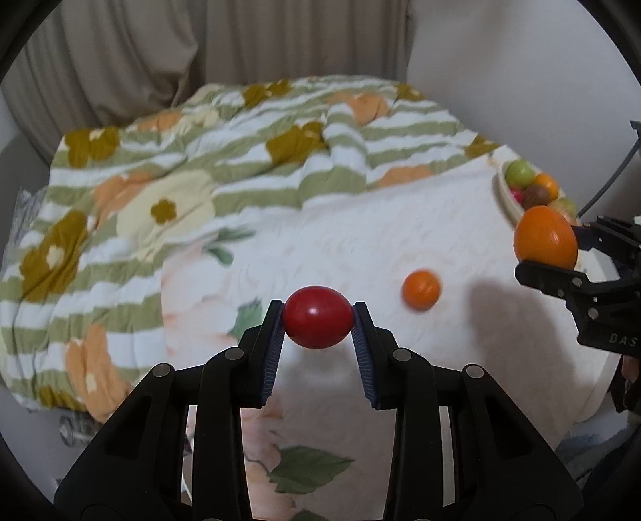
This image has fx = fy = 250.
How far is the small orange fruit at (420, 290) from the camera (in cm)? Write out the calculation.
Physical span ≈ 3.8 cm
Opposite edges: (411, 309), (431, 270)
Span in pixels = √((431 − 411)² + (309 − 270)²) = 44 px
Distance from the camera = focal length × physical span ÷ span in pixels = 250 × 3.8 ÷ 44 = 21.6 cm
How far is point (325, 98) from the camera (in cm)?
79.8
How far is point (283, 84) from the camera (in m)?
0.914
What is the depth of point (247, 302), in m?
0.219
